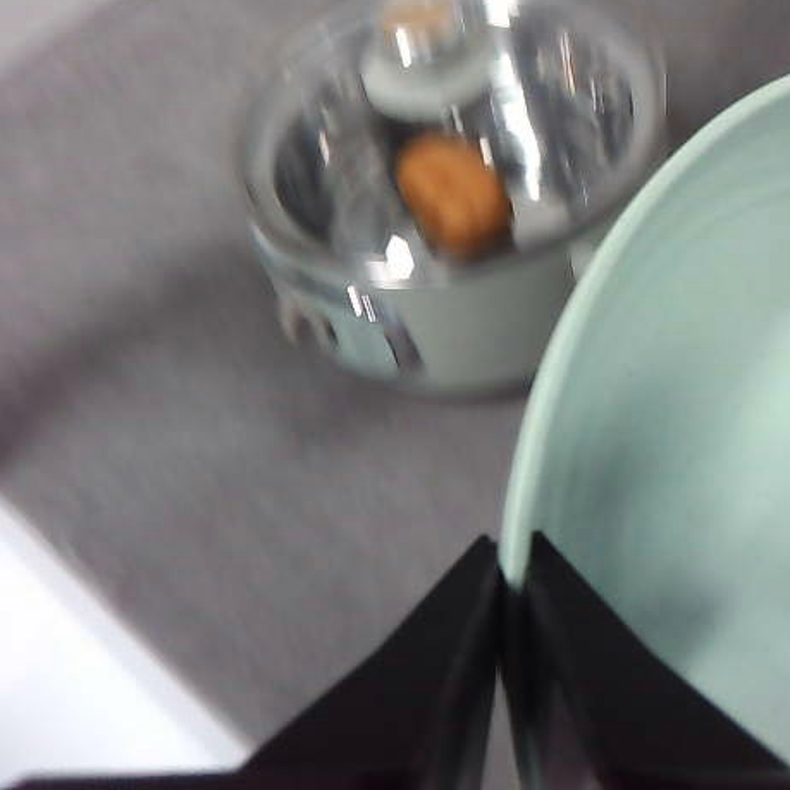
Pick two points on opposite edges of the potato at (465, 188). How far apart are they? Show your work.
Real span: about 5.5 cm
Edges: (413, 216), (494, 173)
Span in pixels = sqrt((494 - 413)^2 + (216 - 173)^2) = 92 px
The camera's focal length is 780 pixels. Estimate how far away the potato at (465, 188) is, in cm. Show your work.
Depth = focal length * real span / span in pixels = 780 * 5.5 / 92 = 46.6 cm
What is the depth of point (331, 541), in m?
0.45
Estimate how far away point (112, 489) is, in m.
0.48
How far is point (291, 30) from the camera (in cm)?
70.3
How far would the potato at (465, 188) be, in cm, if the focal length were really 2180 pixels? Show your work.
Depth = focal length * real span / span in pixels = 2180 * 5.5 / 92 = 130.3 cm
